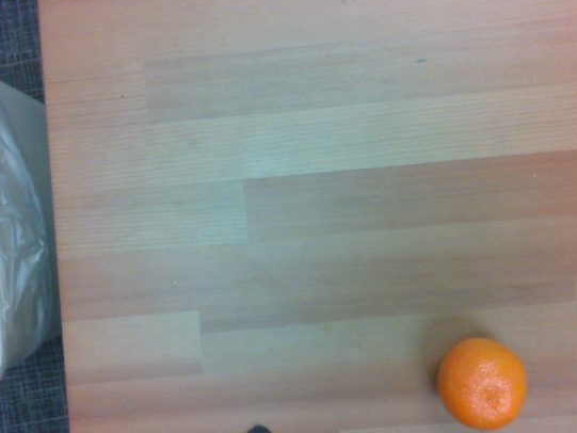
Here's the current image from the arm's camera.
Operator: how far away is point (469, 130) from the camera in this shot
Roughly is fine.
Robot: 41 centimetres.
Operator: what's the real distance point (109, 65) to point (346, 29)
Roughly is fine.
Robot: 15 centimetres.
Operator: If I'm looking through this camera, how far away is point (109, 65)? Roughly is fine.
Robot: 42 centimetres.
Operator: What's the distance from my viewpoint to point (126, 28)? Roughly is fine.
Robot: 42 centimetres.
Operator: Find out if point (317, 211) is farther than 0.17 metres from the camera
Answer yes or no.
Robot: Yes.
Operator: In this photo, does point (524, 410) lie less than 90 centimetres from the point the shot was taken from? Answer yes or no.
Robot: Yes.
